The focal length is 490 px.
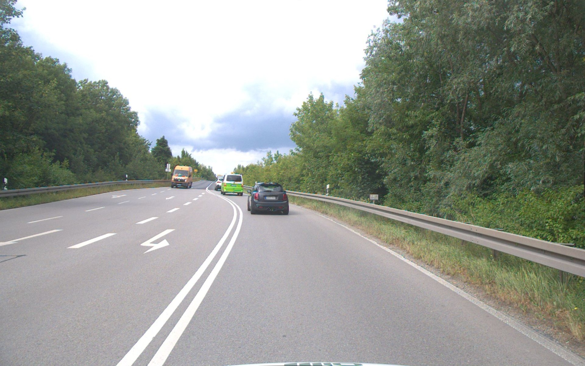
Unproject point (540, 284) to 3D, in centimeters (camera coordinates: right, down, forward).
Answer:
(315, 128, 637)

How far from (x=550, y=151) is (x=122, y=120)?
2237 inches

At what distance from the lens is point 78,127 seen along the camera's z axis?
46162 mm

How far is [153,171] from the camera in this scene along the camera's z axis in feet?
209

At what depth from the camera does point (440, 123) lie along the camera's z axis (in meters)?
21.8

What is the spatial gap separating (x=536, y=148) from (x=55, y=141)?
47621 mm

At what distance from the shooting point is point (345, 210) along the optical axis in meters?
21.6

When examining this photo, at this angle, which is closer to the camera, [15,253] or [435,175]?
[15,253]

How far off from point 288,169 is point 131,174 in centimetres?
1863

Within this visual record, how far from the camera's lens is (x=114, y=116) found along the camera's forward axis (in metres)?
62.8

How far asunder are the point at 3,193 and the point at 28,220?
27.4ft

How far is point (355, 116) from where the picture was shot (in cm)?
2999

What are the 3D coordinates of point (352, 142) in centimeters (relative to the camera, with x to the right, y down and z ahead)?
(302, -195, 2693)

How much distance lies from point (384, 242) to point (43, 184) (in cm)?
2772

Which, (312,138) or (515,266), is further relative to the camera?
(312,138)

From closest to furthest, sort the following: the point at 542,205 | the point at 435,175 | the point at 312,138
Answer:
the point at 542,205 < the point at 435,175 < the point at 312,138

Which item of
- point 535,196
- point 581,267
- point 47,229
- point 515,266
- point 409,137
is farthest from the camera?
point 409,137

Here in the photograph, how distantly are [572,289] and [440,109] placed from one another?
1707cm

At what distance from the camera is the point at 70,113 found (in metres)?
48.1

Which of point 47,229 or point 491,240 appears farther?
point 47,229

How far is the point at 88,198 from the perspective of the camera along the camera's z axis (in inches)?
1278

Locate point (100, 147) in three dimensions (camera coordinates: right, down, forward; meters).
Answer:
(-22.29, -3.55, 55.77)

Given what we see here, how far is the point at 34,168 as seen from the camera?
3197 cm
